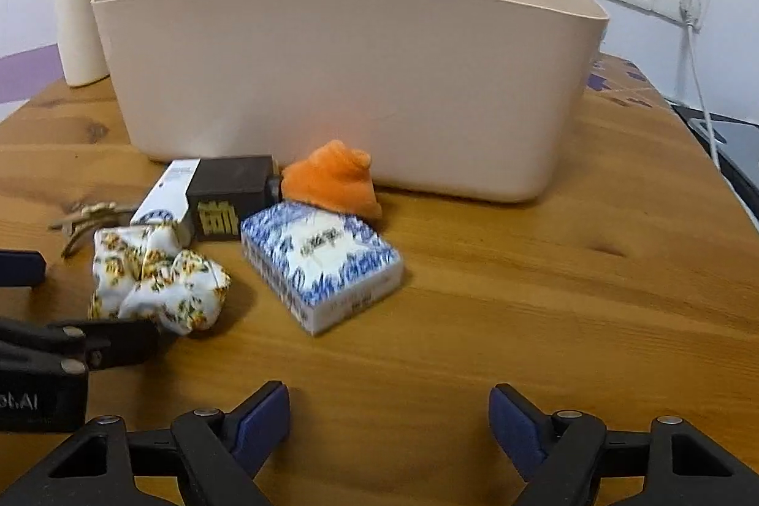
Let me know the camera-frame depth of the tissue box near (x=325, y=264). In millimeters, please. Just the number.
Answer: 182
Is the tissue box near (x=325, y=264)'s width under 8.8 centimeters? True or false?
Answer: true
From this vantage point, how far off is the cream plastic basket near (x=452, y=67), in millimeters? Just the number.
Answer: 188
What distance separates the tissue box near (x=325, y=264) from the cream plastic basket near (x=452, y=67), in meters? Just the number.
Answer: 0.104
